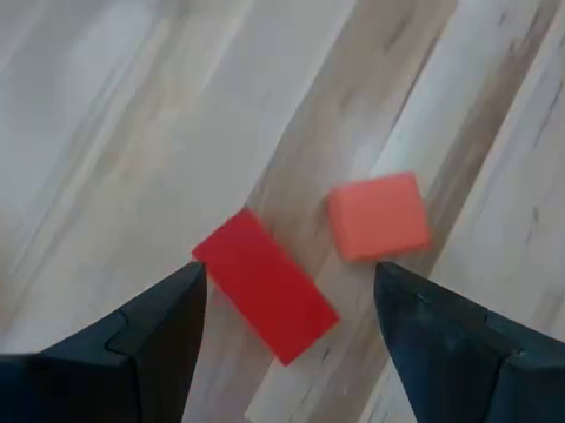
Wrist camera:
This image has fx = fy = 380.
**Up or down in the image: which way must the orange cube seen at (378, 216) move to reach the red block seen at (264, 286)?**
down

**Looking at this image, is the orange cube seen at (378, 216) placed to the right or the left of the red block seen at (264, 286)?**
right

